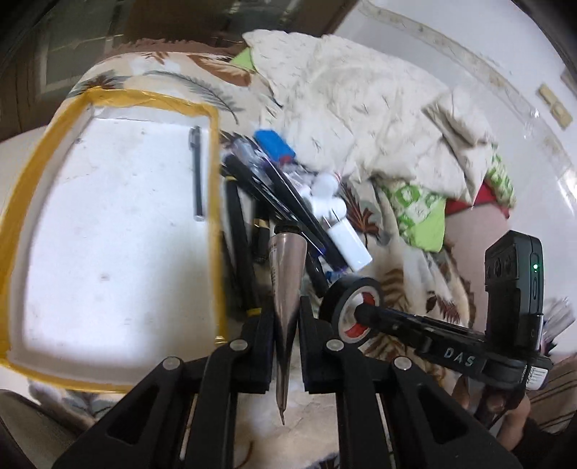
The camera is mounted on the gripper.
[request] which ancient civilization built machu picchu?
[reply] the inca
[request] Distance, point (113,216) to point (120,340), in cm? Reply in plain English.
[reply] I'd say 10.6 centimeters.
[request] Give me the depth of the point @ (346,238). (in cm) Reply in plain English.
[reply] I'd estimate 23.2 centimeters.
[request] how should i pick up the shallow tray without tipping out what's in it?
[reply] keep it level and lift slowly
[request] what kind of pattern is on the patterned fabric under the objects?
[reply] it has a leafy print in brown and dark tones on a pale background.
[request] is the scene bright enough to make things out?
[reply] yes, it's brightly lit
